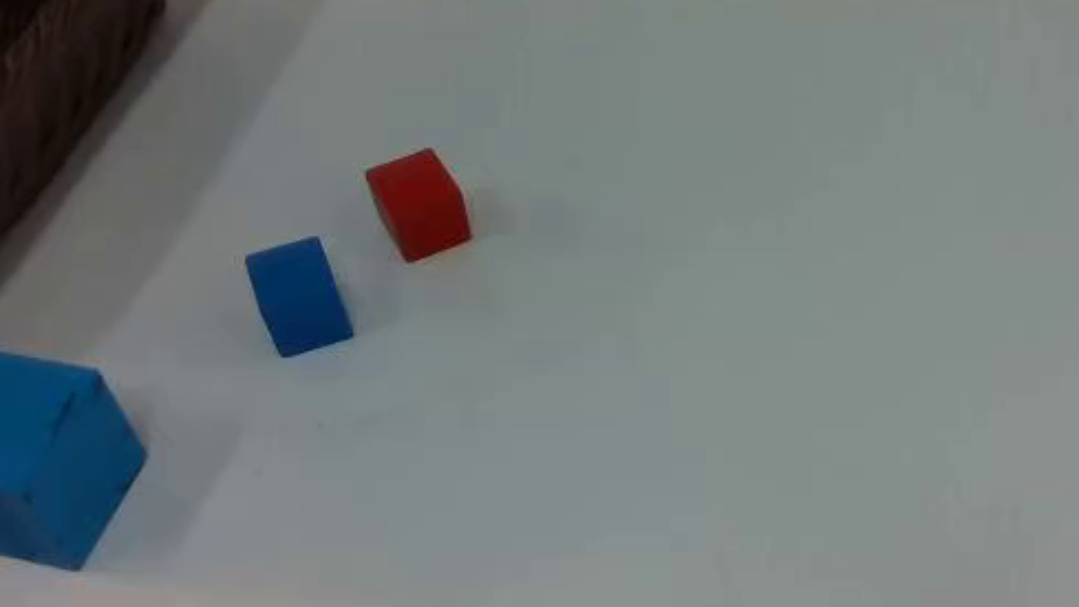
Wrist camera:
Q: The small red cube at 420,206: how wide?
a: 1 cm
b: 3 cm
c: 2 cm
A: b
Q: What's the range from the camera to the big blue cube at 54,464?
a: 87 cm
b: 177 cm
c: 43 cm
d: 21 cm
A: c
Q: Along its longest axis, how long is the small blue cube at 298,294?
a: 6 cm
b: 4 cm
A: b
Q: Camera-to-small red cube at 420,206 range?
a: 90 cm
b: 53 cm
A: b
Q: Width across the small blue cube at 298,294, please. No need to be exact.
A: 3 cm
